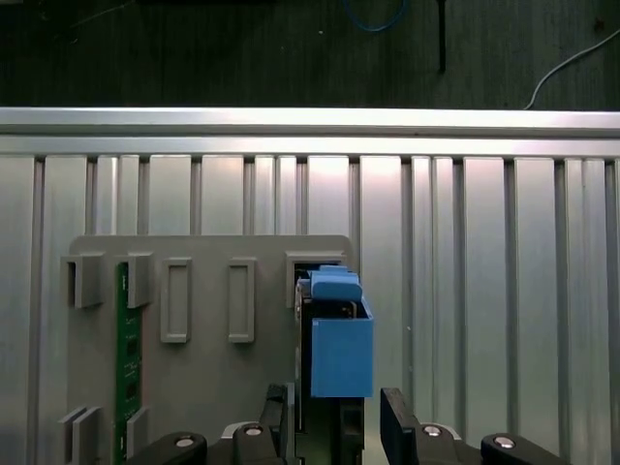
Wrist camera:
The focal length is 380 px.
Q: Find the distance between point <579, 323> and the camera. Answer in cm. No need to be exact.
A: Maybe 29 cm.
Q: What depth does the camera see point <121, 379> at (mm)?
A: It's roughly 250 mm from the lens.
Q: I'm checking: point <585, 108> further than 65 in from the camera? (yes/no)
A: no
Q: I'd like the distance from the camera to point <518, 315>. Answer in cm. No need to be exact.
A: It's about 29 cm away.
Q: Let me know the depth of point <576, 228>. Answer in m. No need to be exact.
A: Approximately 0.29 m.
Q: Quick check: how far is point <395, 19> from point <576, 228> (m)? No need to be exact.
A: It's about 1.07 m.
